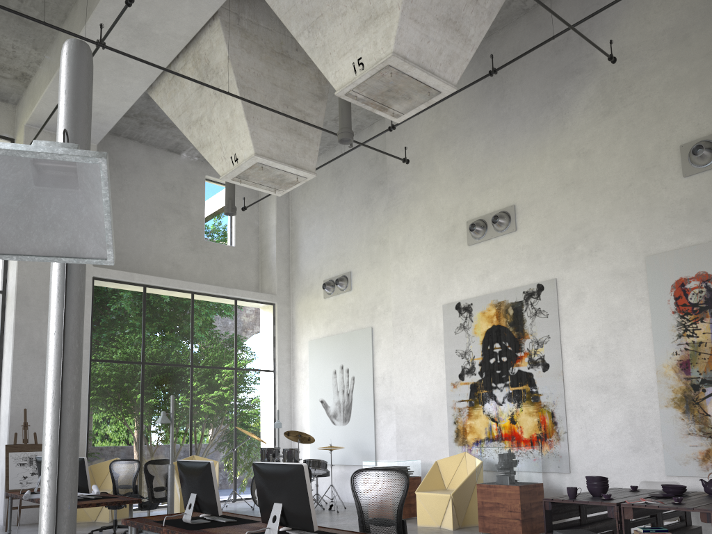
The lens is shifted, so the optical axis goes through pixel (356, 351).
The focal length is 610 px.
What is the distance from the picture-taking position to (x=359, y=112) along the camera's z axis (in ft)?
44.3

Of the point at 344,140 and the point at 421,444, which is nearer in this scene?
the point at 344,140

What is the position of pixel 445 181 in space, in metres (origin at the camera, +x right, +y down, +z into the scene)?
(1.69, -3.24, 11.57)

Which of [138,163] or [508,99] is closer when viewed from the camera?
[508,99]

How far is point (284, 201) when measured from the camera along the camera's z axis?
53.3ft

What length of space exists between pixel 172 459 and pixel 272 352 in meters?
27.5

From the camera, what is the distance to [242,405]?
116 feet

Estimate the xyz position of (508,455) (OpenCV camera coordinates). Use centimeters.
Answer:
(633, 427, 2531)

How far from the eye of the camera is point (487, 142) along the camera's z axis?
10883 mm

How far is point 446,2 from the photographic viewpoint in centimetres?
730

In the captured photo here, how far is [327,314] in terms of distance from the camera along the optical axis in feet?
48.5

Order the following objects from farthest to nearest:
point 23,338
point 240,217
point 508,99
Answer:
point 240,217 > point 23,338 > point 508,99

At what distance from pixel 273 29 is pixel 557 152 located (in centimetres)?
504

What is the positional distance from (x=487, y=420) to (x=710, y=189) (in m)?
4.75

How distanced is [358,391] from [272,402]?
22.7m

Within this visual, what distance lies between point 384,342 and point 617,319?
17.7ft

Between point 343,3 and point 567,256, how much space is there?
4.86 metres

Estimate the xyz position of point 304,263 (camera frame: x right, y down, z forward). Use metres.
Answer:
(-1.31, -2.28, 15.66)

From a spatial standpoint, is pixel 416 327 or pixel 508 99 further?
pixel 416 327

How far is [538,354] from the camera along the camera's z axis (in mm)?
9754

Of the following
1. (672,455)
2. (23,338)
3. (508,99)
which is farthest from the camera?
(23,338)

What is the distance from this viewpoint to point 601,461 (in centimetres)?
887

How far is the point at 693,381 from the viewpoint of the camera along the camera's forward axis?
798cm
